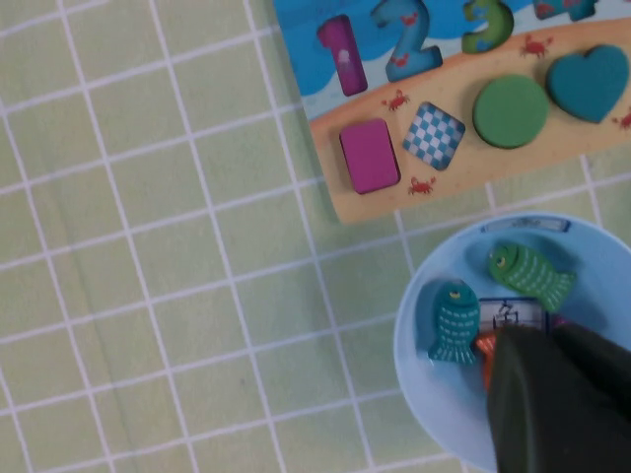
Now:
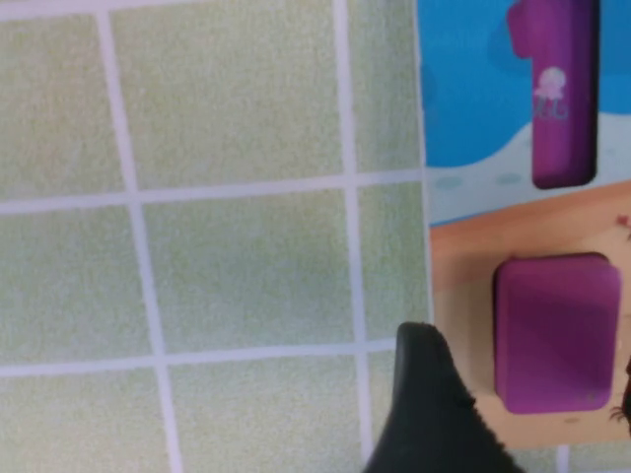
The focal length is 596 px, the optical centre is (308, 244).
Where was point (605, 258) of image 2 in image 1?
[382, 119]
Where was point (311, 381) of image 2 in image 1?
[277, 207]
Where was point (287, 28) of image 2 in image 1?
[239, 56]
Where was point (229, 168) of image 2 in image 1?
[225, 117]
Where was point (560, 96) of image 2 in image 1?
[348, 60]
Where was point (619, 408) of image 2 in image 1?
[411, 188]
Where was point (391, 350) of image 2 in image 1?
[310, 184]
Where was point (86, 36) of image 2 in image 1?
[162, 76]
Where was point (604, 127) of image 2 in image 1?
[364, 67]
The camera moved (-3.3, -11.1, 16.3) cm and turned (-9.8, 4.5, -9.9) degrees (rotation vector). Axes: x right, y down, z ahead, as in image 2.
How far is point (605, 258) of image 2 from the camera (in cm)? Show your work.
In image 1: (382, 119)
Lens distortion: small
With the camera's turn undone = (382, 119) rotated by (9.8, -4.5, 9.9) degrees = (368, 21)
Parallax in x = 368 - 605 = -237 px
Pixels from centre = 368 - 308 = 60 px
Depth = (focal length × move right - pixels from centre × move ahead) / parallax = (596 × (-3.3) - 60 × 16.3) / (-237) = (-1966.8 - 978) / (-237) = -2944.8 / (-237) = 12.4 cm
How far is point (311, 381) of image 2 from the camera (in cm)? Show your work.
In image 1: (277, 207)
Lens distortion: small
With the camera's turn undone = (277, 207) rotated by (9.8, -4.5, 9.9) degrees = (245, 93)
Parallax in y = 93 - 381 = -288 px
Pixels from centre = 93 - 244 = -151 px
Depth = (focal length × move down - pixels from centre × move ahead) / parallax = (596 × (-11.1) - (-151) × 16.3) / (-288) = (-6615.6 - (-2461.3)) / (-288) = -4154.3 / (-288) = 14.4 cm
